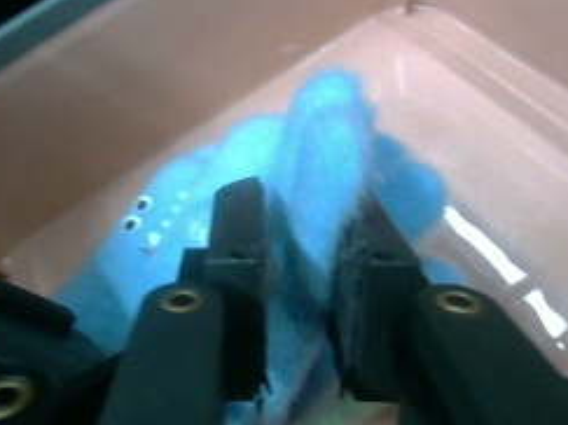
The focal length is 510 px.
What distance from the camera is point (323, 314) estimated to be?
0.309ft

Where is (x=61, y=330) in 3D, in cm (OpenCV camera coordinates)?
(-4.4, 2.4, 9.8)

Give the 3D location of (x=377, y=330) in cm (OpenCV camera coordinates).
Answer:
(1.4, 1.8, 8.0)

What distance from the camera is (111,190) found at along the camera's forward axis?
22.9cm

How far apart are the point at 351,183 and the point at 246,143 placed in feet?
0.118

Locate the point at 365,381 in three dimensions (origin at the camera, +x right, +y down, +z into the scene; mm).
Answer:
(13, 27, 81)

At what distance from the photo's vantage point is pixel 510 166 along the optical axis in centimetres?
19.3

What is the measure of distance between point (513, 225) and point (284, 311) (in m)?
0.119

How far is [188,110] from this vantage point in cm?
22.6

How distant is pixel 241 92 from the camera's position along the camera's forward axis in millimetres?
235

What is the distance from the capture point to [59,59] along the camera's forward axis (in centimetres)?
18.0

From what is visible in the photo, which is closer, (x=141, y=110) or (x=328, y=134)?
(x=328, y=134)

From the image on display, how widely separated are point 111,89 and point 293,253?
5.49 inches

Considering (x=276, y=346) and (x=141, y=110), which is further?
(x=141, y=110)

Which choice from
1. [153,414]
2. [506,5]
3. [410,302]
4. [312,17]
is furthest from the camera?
[312,17]

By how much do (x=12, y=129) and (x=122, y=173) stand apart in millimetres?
54

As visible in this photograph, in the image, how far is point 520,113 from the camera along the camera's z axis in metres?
0.202

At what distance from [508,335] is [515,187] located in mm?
135

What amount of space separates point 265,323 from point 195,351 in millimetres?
18

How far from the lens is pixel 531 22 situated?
199 millimetres

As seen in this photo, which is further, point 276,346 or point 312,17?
point 312,17

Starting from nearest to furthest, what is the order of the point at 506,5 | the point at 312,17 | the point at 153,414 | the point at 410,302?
the point at 153,414 < the point at 410,302 < the point at 506,5 < the point at 312,17

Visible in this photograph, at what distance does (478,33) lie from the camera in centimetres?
22.5
